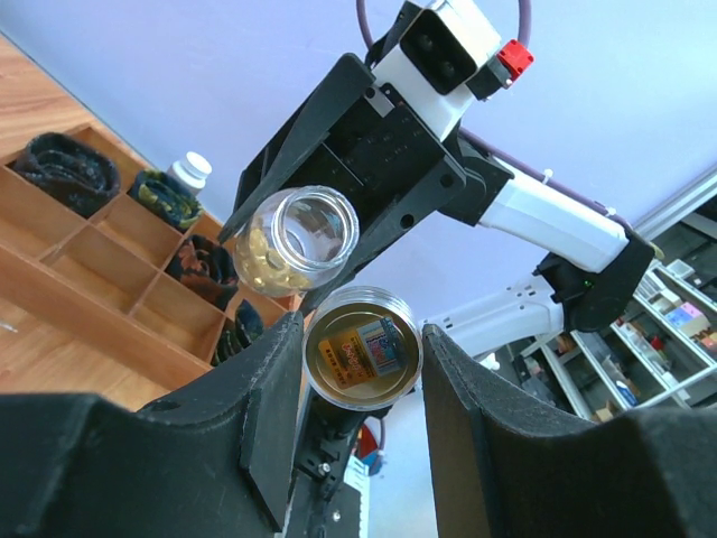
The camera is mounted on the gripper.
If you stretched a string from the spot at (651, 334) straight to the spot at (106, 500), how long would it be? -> 552.6 centimetres
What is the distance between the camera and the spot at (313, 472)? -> 9.1 centimetres
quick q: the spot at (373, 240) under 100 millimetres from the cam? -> No
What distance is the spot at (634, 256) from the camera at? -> 45.5 centimetres
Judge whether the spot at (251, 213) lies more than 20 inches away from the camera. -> No
